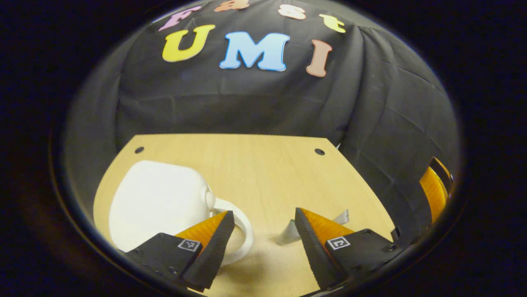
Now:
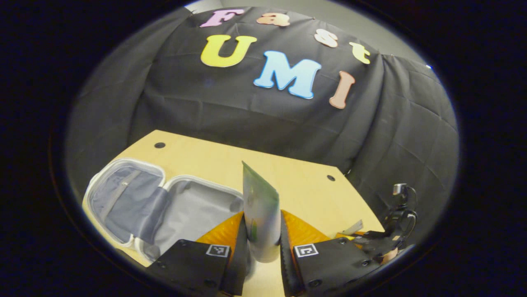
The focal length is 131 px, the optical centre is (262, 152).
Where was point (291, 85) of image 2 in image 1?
[260, 60]
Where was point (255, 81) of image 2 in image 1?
[221, 65]
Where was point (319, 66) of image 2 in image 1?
[288, 37]
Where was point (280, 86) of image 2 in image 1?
[248, 64]
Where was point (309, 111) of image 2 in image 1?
[285, 83]
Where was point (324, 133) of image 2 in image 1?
[307, 104]
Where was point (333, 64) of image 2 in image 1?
[304, 34]
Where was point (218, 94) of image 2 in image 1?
[187, 86]
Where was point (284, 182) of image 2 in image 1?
[263, 163]
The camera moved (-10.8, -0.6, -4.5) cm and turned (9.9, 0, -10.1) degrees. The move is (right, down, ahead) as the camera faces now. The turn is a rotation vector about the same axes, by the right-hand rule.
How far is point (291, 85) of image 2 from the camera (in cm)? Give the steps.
In image 1: (260, 60)
Lens distortion: too large to triangulate
Depth ≈ 75.9 cm
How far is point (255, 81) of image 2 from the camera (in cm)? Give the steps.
In image 1: (221, 65)
Lens distortion: too large to triangulate
Depth ≈ 73.6 cm
